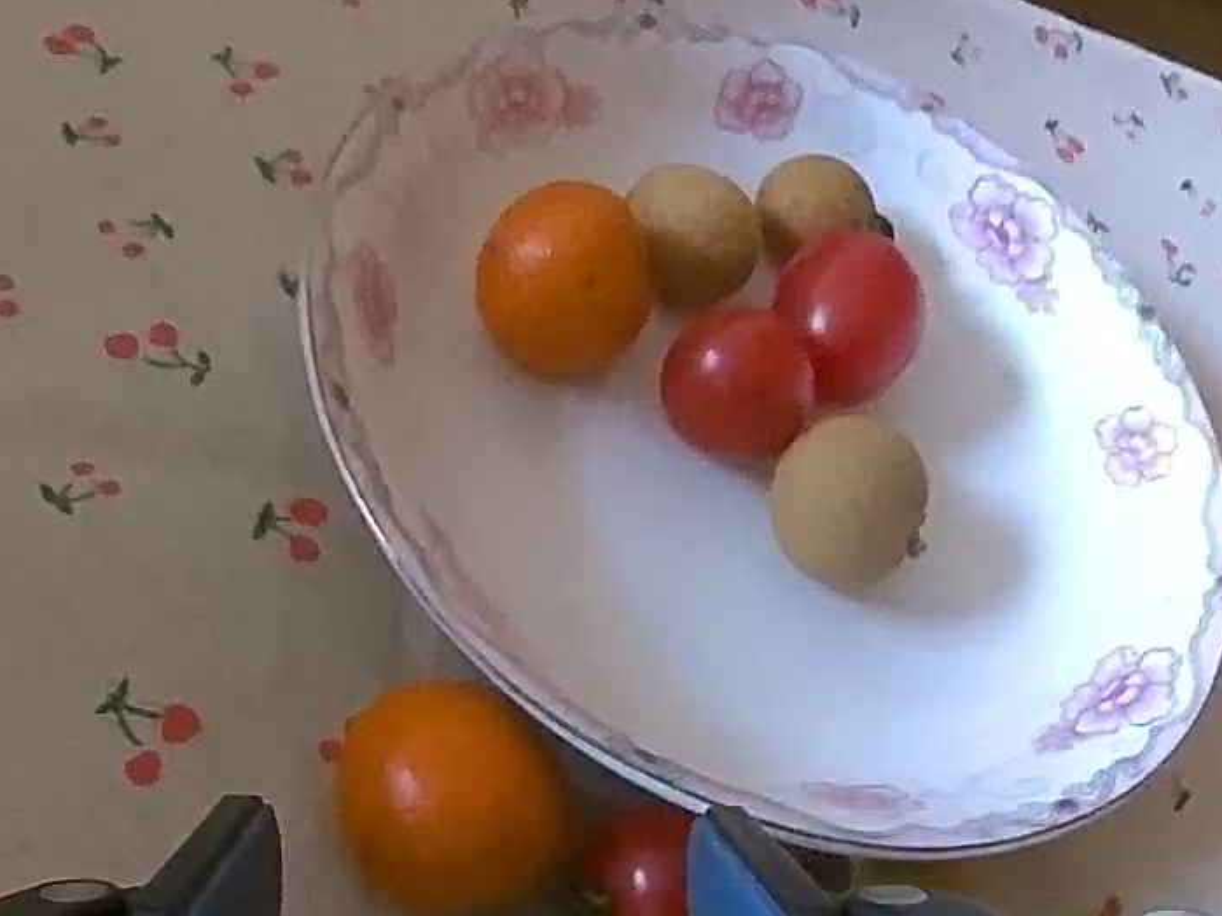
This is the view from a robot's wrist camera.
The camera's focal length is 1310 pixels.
Looking at the image, the tomato at (738, 366) is positioned relative to the white flowered plate at (1028, 665) in this vertical direction: up.
Compared with the red fruit at (631, 869), the white flowered plate at (1028, 665) sits to the right in the photo.
direction to move the tomato at (738, 366) to reach the white flowered plate at (1028, 665), left or right: right
Along the image's vertical axis, the tomato at (738, 366) is displaced from the red fruit at (631, 869) in this direction: up.
